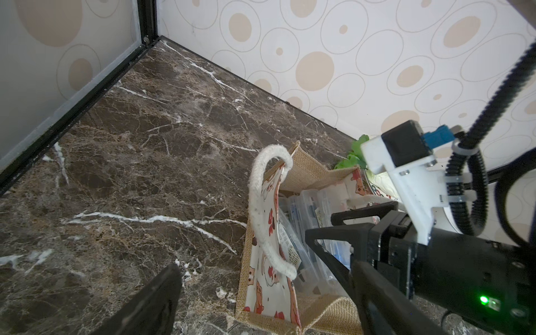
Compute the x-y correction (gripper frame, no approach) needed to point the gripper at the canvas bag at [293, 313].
right by 26 mm, down by 110 mm

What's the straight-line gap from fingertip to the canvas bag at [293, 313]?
roughly 120 mm

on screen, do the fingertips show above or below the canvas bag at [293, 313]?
above

